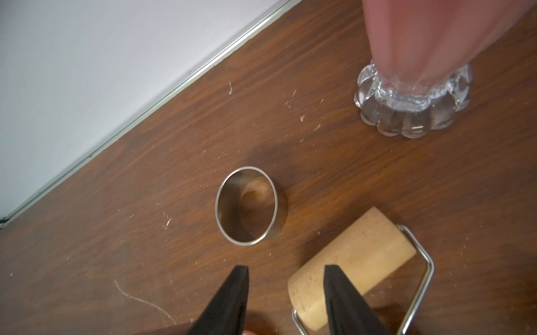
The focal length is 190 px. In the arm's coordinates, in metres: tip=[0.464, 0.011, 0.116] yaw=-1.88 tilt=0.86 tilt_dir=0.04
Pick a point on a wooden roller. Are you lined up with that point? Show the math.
Wooden roller: at (357, 254)
Spot straight below the gripper: (308, 263)
Gap right in the image ≈ 0.037 m
Gap up in the image ≈ 0.008 m
Image right, in the arm's axes = (cos(yaw), sin(yaw)) = (cos(-1.88), sin(-1.88)) = (-0.304, -0.953)
Image up, in the arm's axes = (-sin(yaw), cos(yaw)) = (0.953, -0.304)
Move = gap right · image right + gap up · image up = 0.037 · (-0.304, -0.953) + 0.008 · (0.953, -0.304) = (-0.004, -0.038) m
New position = tip + move = (0.464, 0.011) + (-0.004, -0.038) = (0.460, -0.027) m
Length of the move = √((-0.004)² + (-0.038)²) = 0.038 m
Lined up (within 0.02 m)? 0.038 ≥ 0.02, so no
